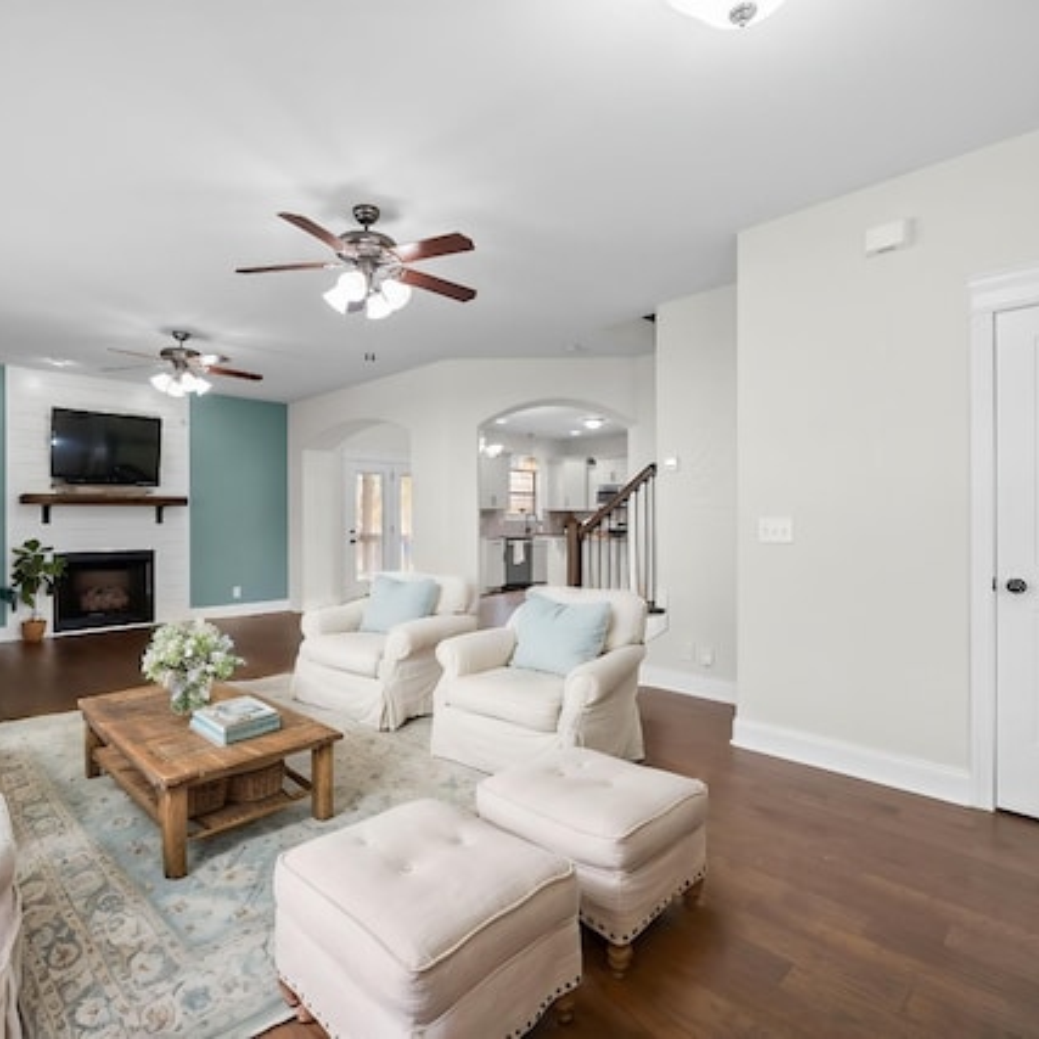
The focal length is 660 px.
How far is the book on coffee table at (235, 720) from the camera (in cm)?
270.1
